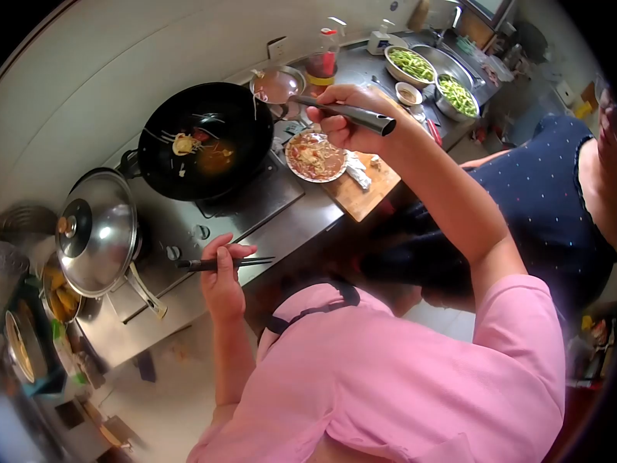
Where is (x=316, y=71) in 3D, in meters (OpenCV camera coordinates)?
(0.043, -0.539, 0.669)

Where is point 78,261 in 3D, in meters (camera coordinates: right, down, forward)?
(-0.584, 0.081, 0.388)

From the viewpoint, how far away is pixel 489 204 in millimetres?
239

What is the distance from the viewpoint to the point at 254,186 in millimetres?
678

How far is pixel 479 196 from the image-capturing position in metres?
0.236

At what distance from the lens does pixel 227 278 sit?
0.301 meters

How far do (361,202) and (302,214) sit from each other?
17.9cm

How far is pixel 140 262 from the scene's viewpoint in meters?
0.624

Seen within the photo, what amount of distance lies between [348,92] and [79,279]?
0.724 meters

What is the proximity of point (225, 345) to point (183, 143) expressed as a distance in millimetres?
556

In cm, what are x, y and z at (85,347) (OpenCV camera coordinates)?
(-76.3, 42.3, 47.4)

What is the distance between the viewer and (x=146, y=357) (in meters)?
1.087

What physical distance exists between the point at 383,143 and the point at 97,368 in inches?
39.20

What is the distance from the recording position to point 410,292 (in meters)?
1.383

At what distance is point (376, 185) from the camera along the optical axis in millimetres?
715

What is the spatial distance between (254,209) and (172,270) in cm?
35.8

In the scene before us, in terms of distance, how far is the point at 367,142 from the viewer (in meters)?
0.256
